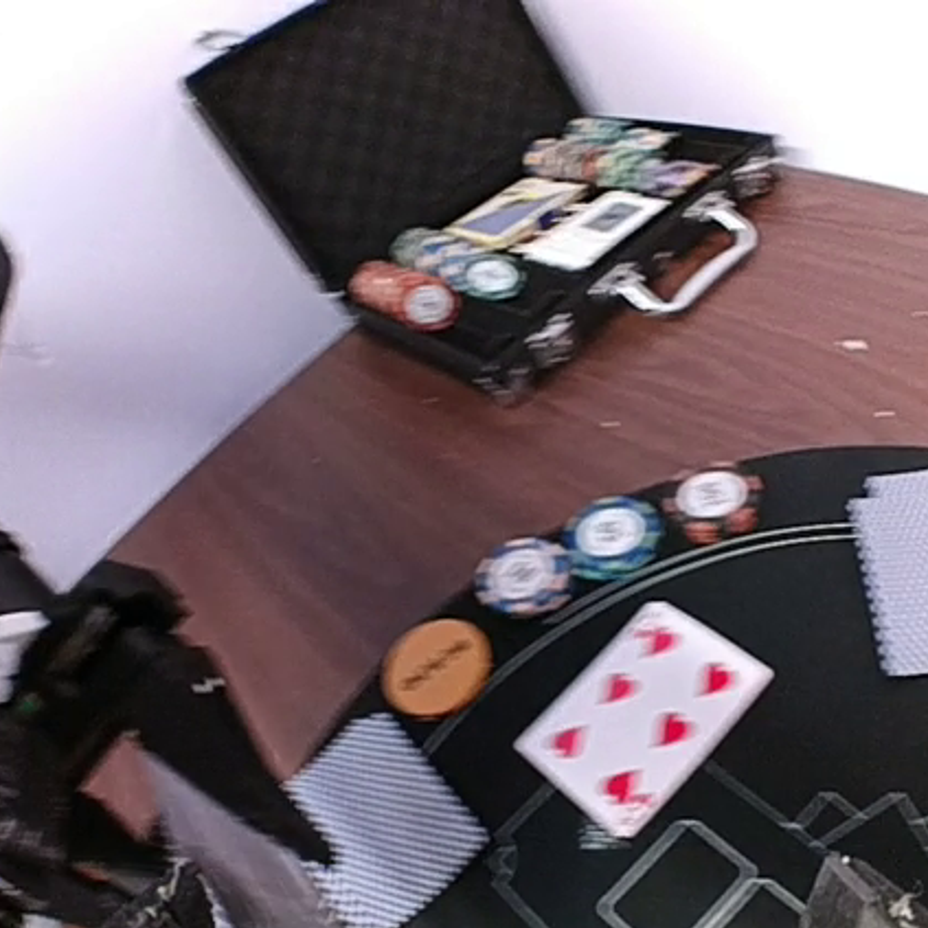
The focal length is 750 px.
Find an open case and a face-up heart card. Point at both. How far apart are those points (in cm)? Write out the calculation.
Open case: pixel (494, 198), depth ≈ 56.9 cm
Face-up heart card: pixel (646, 711), depth ≈ 28.1 cm
Difference in the image plane ≈ 34.3 cm
Depth difference = 56.9 - 28.1 = 28.8 cm
Total distance = √(difference in the image plane² + depth difference²) = √(34.3² + 28.8²) = 44.8 cm
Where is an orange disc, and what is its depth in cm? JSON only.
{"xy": [439, 665], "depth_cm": 32.8}
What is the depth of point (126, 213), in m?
0.47
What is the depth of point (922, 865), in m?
0.20
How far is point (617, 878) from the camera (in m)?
0.24
